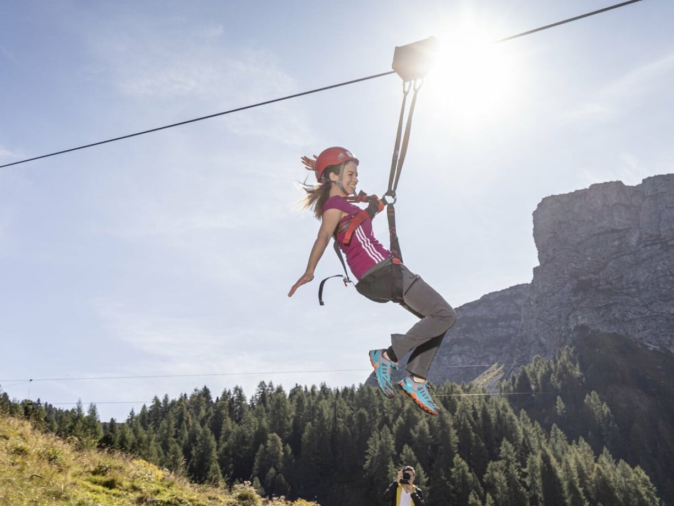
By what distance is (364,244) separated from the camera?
571 centimetres

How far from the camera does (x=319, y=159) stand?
616 centimetres

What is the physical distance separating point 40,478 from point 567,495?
74.0 metres

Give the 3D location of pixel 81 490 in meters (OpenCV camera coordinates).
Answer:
(-4.14, 3.89, 9.93)

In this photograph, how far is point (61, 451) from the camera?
12.7 metres

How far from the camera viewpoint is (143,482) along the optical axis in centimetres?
1288

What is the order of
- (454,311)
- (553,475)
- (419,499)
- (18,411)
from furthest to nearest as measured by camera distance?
1. (553,475)
2. (18,411)
3. (419,499)
4. (454,311)

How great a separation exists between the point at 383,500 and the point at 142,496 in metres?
4.66

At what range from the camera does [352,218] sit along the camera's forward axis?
5.70 metres

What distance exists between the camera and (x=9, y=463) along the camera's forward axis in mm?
9668

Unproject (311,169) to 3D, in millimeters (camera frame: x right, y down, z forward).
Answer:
(-249, -892, 6337)

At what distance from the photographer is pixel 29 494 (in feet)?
26.2

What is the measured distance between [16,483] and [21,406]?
14150 millimetres

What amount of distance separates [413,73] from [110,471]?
34.4 ft

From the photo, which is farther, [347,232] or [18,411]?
[18,411]

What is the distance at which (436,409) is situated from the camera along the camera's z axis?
5800mm

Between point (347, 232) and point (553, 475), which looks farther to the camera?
point (553, 475)

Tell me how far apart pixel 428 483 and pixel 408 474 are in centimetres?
6954

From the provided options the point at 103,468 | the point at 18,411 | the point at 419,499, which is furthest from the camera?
the point at 18,411

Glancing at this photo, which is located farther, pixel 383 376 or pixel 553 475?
pixel 553 475

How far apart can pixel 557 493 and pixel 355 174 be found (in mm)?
77603

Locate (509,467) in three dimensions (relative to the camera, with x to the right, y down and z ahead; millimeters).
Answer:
(23276, 28672, 76295)

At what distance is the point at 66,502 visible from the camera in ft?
27.9
